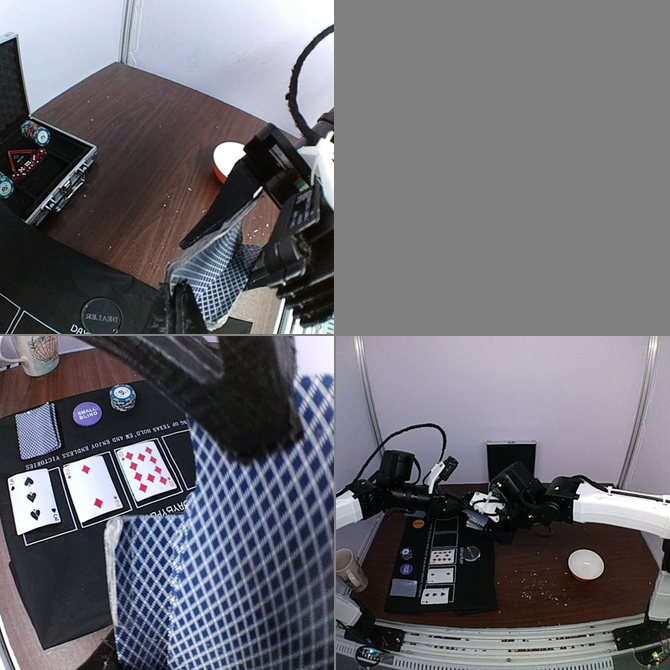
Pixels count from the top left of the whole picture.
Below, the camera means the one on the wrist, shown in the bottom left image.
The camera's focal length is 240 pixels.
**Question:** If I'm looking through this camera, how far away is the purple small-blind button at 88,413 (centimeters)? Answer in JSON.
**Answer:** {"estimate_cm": 34.2}

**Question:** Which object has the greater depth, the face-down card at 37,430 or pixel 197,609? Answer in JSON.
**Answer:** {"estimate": "face-down card at 37,430"}

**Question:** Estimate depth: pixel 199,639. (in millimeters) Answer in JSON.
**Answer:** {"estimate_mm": 60}

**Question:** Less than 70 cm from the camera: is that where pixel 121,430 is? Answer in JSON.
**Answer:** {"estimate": true}

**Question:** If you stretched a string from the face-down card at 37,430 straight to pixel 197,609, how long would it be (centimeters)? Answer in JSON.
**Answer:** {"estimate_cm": 35.2}

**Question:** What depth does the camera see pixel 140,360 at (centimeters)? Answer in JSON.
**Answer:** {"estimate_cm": 4.3}

